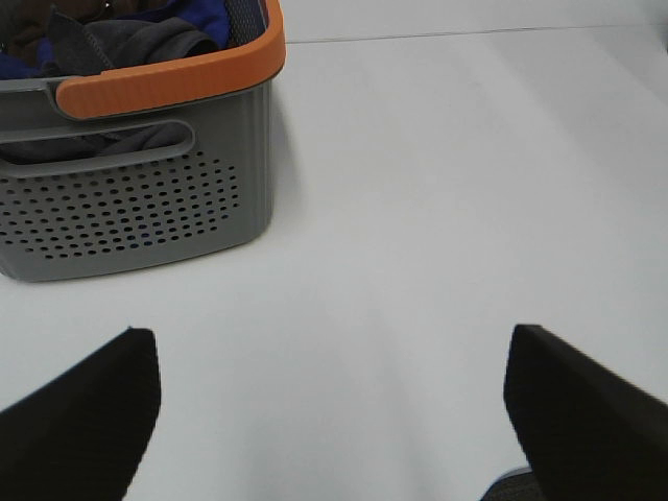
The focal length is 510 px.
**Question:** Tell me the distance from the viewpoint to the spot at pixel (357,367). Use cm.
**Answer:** around 38.6 centimeters

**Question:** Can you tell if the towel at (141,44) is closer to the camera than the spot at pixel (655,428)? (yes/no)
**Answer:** no

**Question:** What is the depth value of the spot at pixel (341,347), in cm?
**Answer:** around 39.7 centimeters

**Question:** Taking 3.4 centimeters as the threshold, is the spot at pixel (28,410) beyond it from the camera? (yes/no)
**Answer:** yes

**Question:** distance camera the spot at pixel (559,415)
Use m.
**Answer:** around 0.098 meters

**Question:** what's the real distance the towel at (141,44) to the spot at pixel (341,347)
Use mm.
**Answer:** around 316 millimeters

